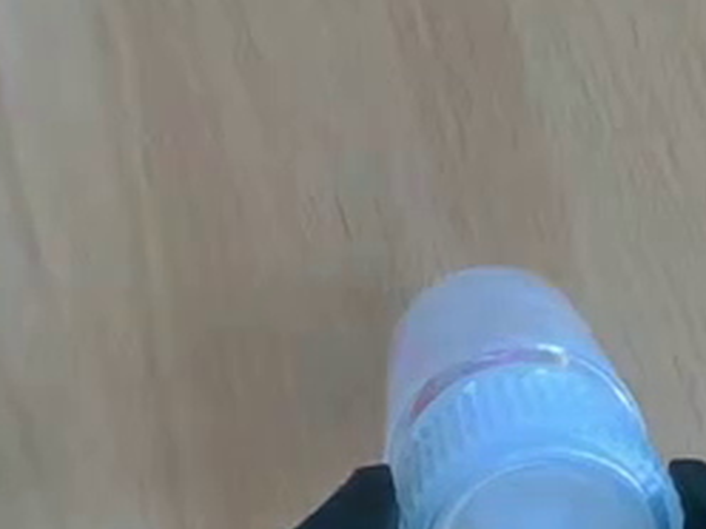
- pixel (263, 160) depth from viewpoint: 15 cm
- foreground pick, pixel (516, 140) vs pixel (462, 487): pixel (462, 487)
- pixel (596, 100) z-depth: 16 cm
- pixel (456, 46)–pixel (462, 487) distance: 9 cm
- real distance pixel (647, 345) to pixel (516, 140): 4 cm
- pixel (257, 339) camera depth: 15 cm
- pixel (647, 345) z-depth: 16 cm
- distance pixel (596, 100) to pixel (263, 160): 6 cm
